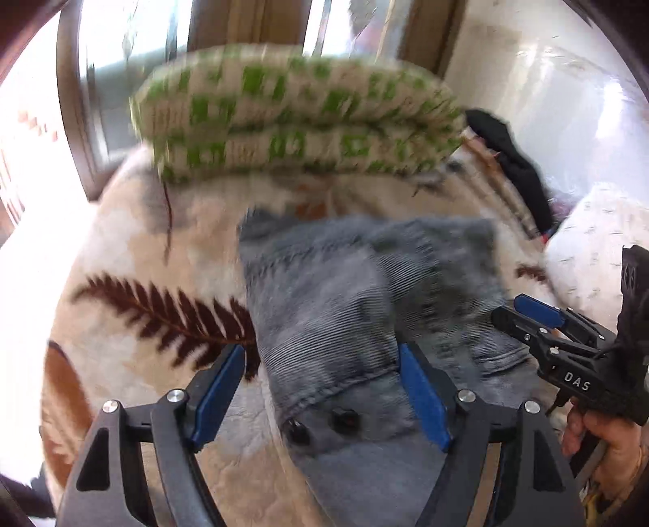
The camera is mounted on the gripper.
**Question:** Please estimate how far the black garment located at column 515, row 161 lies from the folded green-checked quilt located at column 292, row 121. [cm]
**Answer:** About 43.0 centimeters

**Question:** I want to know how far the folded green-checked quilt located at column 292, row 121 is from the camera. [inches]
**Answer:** About 9.9 inches

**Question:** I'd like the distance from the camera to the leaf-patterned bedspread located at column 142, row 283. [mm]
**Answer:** About 174 millimeters

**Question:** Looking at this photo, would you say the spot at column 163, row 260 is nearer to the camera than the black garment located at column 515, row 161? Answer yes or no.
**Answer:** Yes

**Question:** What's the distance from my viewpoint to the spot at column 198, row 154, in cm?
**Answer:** About 23.1 centimeters

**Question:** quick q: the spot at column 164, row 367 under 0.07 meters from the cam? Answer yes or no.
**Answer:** No

